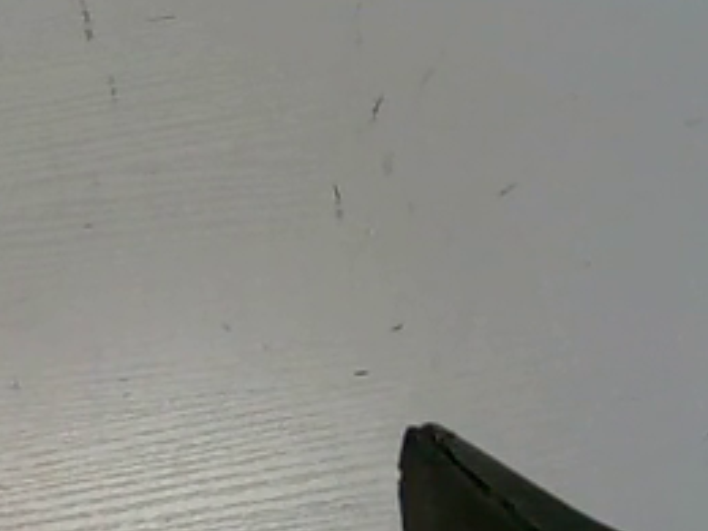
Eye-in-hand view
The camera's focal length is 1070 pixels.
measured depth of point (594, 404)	0.394 meters.
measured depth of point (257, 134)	0.428 meters.
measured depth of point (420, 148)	0.430 meters.
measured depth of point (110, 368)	0.387 meters.
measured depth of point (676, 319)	0.409 meters.
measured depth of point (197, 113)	0.430 meters.
